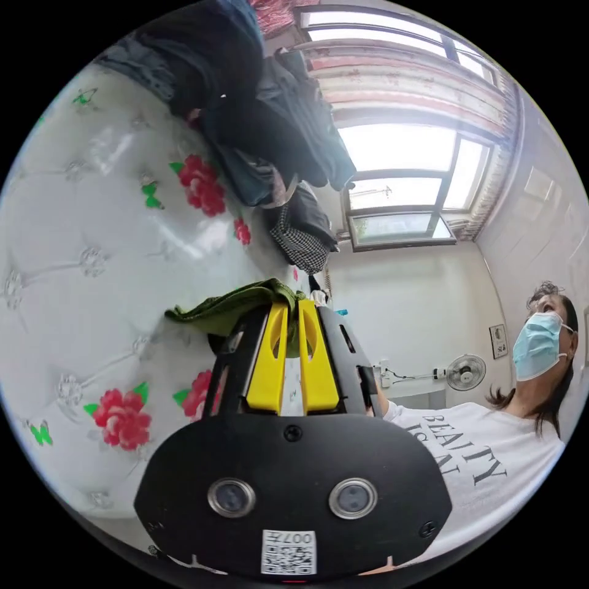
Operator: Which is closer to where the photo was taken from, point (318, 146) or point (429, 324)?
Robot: Point (318, 146) is nearer the lens.
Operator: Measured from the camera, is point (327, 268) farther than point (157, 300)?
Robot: Yes
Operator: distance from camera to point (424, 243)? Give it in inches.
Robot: It's 76.6 inches away.
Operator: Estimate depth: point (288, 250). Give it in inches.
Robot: It's 27.7 inches away.
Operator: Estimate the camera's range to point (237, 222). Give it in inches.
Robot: Roughly 17.8 inches.
